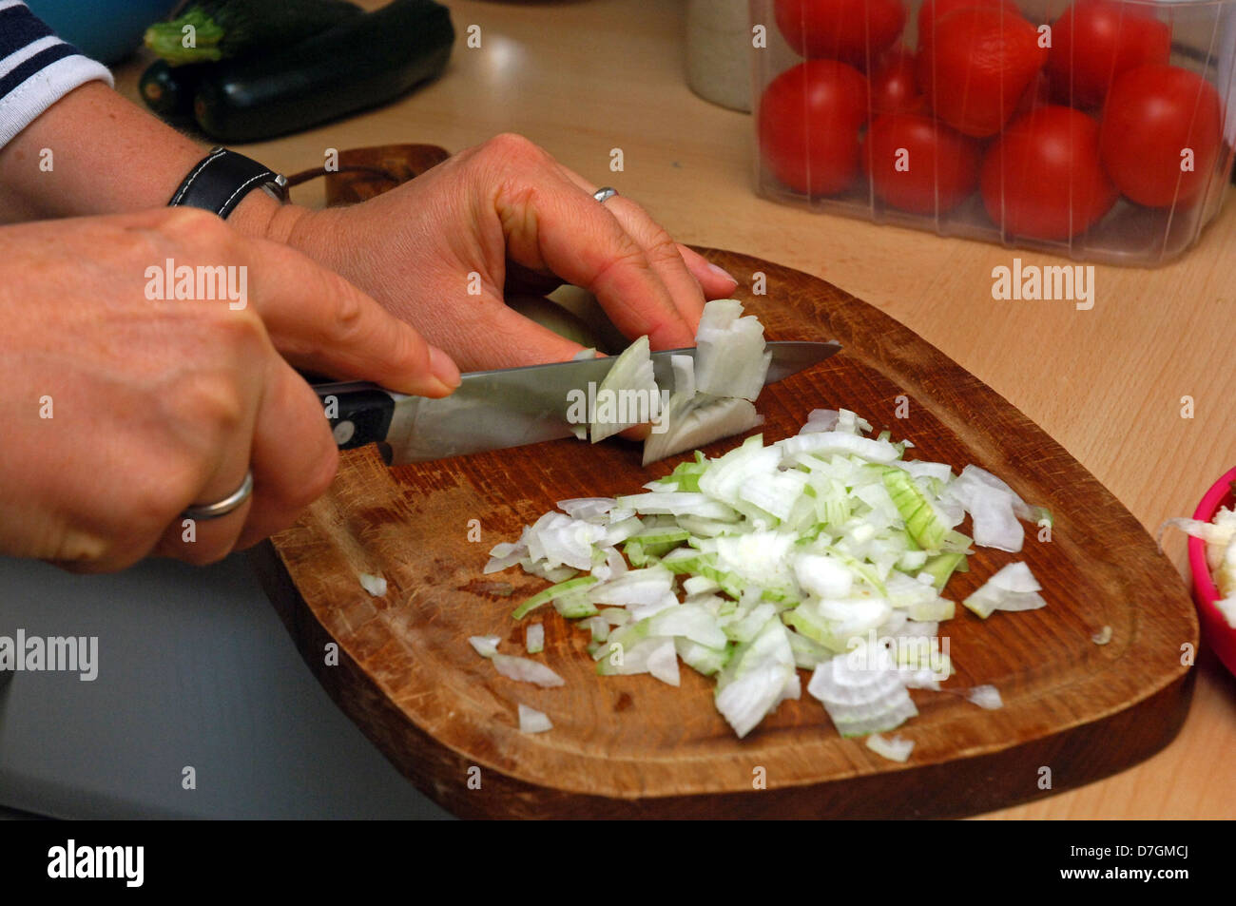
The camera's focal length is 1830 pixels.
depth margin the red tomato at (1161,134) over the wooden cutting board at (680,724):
17 centimeters
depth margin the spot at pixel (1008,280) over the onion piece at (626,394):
15 centimeters
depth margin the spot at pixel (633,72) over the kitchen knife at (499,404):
35 centimeters
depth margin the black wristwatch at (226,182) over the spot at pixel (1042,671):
12 centimeters
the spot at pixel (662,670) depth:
54 centimeters
